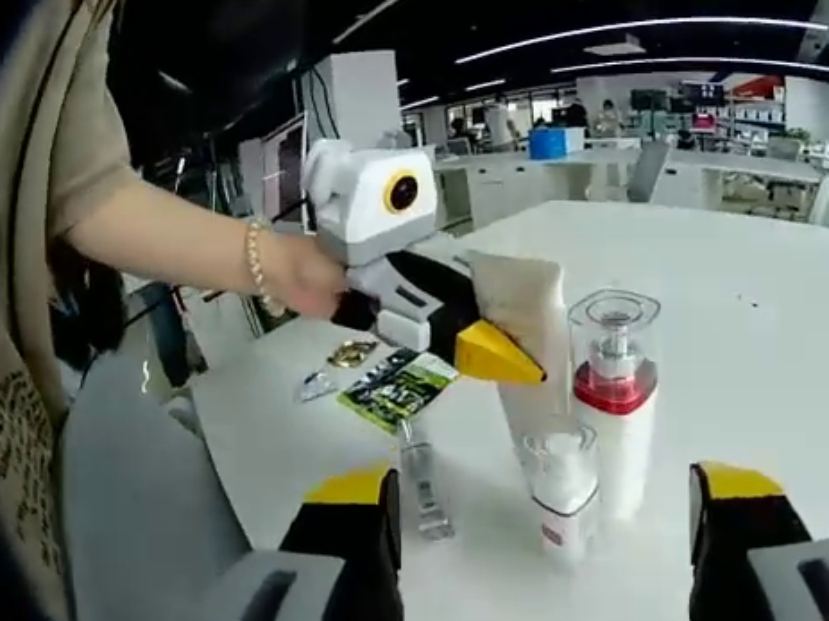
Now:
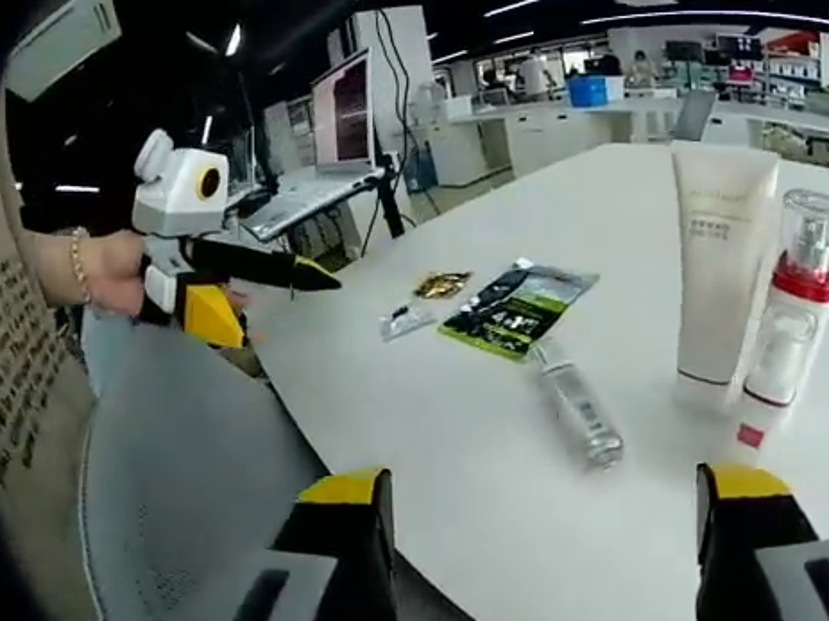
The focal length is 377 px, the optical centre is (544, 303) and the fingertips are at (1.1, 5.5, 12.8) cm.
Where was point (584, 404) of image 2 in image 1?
[424, 483]
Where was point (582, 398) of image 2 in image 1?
[425, 477]
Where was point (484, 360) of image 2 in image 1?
[370, 431]
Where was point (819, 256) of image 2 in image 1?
[620, 366]
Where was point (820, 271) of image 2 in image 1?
[625, 380]
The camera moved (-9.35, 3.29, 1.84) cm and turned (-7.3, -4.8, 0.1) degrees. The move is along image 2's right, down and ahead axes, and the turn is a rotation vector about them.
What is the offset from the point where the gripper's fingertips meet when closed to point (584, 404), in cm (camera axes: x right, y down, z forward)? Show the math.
In image 1: (424, 483)
Lens distortion: too large to triangulate
Depth by eye ≈ 24.7 cm
Right of the camera ≈ 2.7 cm
Down from the camera ≈ 6.8 cm
From the fingertips = (right, down, depth) − fingertips = (2.7, 6.8, 24.7) − (1.1, 5.5, 12.8) = (1.6, 1.3, 11.9) cm
If I closed now, would that point be between the fingertips? no
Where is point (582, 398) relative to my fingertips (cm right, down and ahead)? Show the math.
In image 1: (425, 477)
Lens distortion: too large to triangulate
Depth by eye ≈ 25.2 cm
Right of the camera ≈ 2.7 cm
Down from the camera ≈ 6.5 cm
From the fingertips = (right, down, depth) − fingertips = (2.7, 6.5, 25.2) − (1.1, 5.5, 12.8) = (1.6, 1.0, 12.4) cm
If I closed now, would that point be between the fingertips? no
